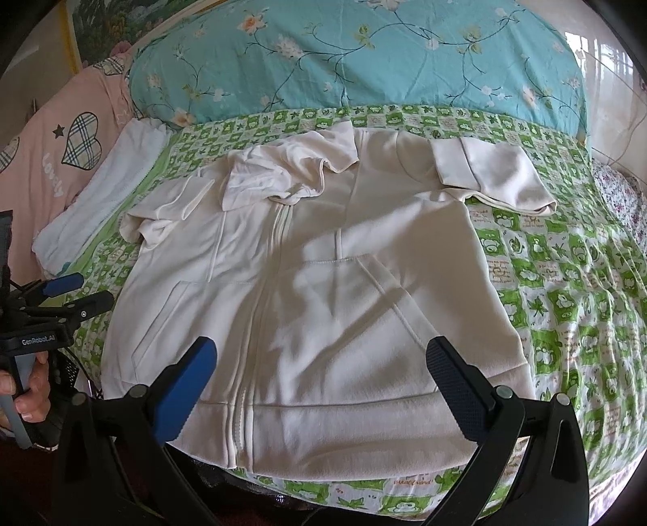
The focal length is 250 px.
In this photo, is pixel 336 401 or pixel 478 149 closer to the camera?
pixel 336 401

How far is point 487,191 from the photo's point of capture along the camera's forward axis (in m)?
0.274

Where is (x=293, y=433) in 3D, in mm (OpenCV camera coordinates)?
(-22, 133, 164)

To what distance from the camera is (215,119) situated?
2.025 feet

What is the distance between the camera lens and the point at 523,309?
18.5 centimetres

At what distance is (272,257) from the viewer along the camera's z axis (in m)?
0.319

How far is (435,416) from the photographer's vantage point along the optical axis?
0.146m

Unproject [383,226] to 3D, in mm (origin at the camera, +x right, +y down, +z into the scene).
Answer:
(71, -45, 273)

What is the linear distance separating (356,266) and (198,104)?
710 mm

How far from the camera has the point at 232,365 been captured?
22.1 cm

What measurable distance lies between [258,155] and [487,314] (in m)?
0.416

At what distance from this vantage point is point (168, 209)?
38.5 cm

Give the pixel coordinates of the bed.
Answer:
[587,308]

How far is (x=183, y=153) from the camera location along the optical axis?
1.910ft

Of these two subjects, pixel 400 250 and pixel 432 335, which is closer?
pixel 432 335

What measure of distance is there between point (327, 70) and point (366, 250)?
494mm

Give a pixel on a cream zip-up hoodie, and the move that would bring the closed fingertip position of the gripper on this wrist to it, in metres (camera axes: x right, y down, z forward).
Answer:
(316, 283), offset (-0.006, -0.019, 0.128)

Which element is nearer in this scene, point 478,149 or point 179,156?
point 478,149

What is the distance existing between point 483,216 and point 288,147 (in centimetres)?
33.4
